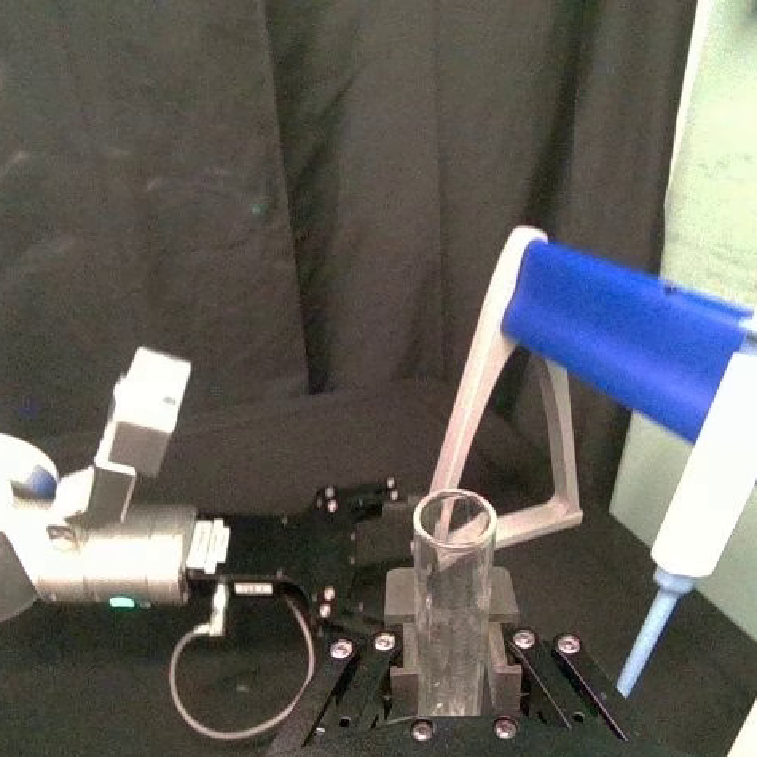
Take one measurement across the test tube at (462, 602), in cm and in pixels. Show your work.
Real size ≈ 1.6 cm
Endpoints: (416, 602), (490, 602)
Size in pixels = 490 - 416 = 74 px
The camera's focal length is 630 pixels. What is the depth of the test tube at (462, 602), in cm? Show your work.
Depth = focal length × real size / size in pixels = 630 × 1.6 / 74 = 13.6 cm
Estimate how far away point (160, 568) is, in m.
0.34
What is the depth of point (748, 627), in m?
0.83
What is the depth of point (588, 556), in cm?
54.5
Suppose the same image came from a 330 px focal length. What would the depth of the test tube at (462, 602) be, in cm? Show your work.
Depth = focal length × real size / size in pixels = 330 × 1.6 / 74 = 7.1 cm
